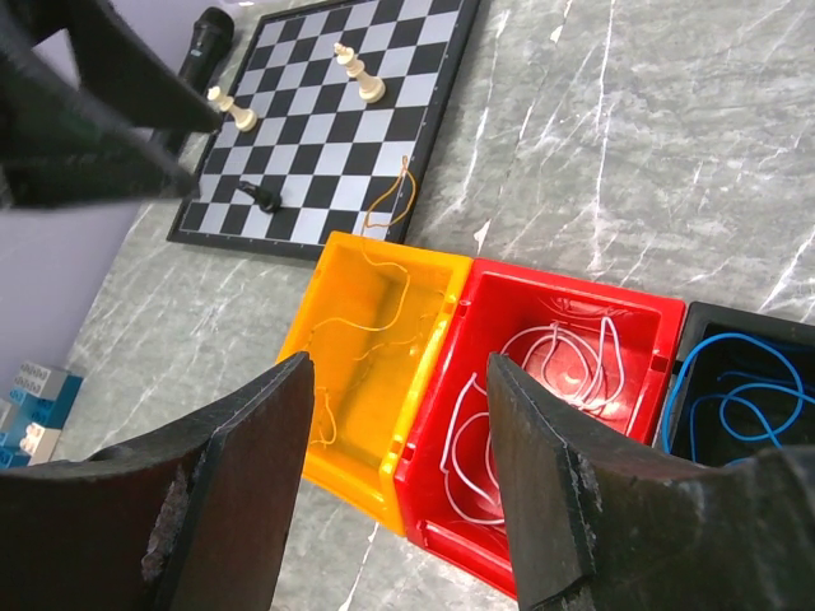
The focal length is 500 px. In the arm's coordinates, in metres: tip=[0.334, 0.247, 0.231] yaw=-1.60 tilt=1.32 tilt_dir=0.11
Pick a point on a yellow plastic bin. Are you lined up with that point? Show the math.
Yellow plastic bin: pixel (375, 355)
Where the gripper would land, going straight down: (571, 448)
Gap right in the picture ≈ -0.148 m
Gap up in the picture ≈ 0.082 m
Picture right, in the arm's axes = (cos(yaw), sin(yaw)) = (cos(-1.60), sin(-1.60)) = (-0.029, -1.000)
Picture up, in the arm's axes = (-sin(yaw), cos(yaw)) = (1.000, -0.029)
Move = gap right * picture right + gap up * picture up = -0.148 * (-0.029, -1.000) + 0.082 * (1.000, -0.029) = (0.086, 0.146) m
New position = tip + move = (0.334, 0.247) + (0.086, 0.146) = (0.420, 0.393) m
Distance to move = sqrt(0.086^2 + 0.146^2) = 0.169 m
Lined up (within 0.02 m)? 0.169 >= 0.02, so no
